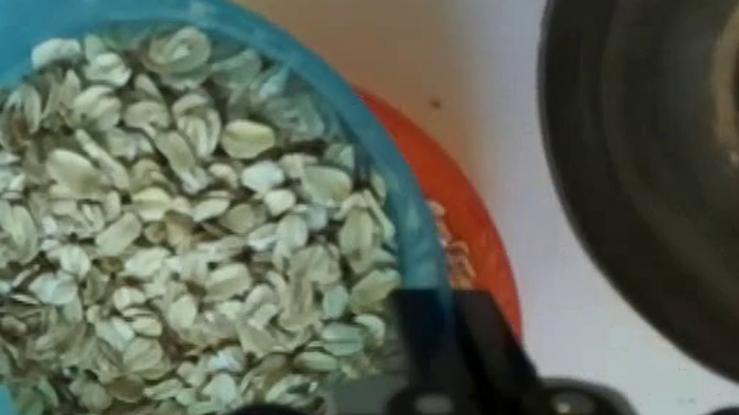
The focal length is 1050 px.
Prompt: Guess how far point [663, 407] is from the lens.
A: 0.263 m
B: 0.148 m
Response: A

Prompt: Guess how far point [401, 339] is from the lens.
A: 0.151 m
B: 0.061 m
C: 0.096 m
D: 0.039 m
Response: A

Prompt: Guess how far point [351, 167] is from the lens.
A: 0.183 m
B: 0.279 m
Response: A

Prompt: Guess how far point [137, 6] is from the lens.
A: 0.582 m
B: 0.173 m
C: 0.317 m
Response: B

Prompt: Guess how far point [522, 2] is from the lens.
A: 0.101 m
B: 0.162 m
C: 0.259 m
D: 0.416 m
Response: C

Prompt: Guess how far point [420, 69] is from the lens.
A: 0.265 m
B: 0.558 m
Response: A

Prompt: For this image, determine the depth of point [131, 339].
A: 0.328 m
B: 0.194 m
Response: B

